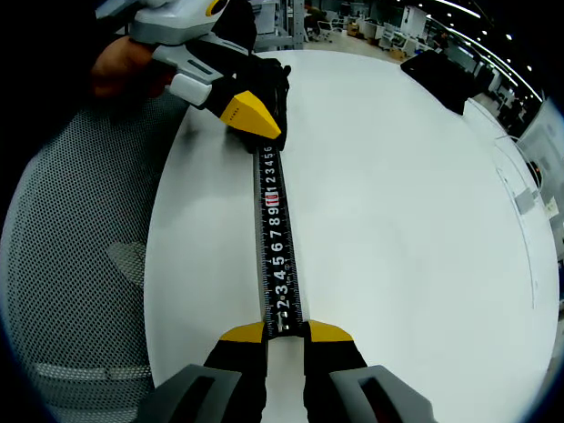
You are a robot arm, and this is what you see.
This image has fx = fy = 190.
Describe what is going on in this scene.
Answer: A black tape with white numbers is stretched over a white table, with its near end at a gripper that has yellow tips. At the far end, a hand is holding a grey and black device with a yellow tip. A grey mesh chair is on the left, and an office with bright ceiling lights is in the background.
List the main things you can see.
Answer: Measuring tape, white table, yellow-tipped gripper, hand-held grey and black device, hand, grey mesh chair, office chairs, ceiling lights
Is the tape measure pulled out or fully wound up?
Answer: The tape measure is pulled out, with its black strip stretched along the white table.
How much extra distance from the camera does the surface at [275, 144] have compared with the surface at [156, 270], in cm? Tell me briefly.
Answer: 5 cm more distance.
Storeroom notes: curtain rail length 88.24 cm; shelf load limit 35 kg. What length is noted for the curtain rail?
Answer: 88.24 cm
